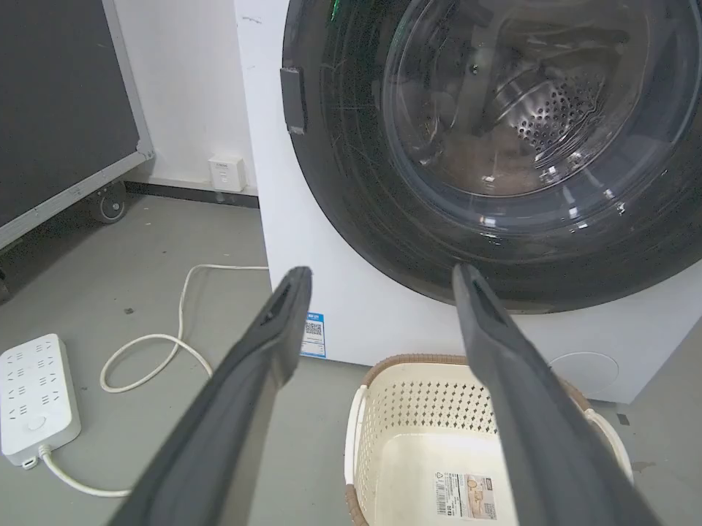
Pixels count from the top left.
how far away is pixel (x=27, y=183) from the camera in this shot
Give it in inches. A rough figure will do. Around 31 inches.
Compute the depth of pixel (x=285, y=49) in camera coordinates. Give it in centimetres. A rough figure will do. Estimated at 34 centimetres.
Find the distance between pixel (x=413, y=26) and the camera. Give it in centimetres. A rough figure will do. Close to 35 centimetres.
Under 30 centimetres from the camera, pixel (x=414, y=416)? No.
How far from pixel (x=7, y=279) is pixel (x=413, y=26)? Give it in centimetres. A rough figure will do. Approximately 109 centimetres.
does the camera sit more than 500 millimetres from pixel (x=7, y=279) Yes.
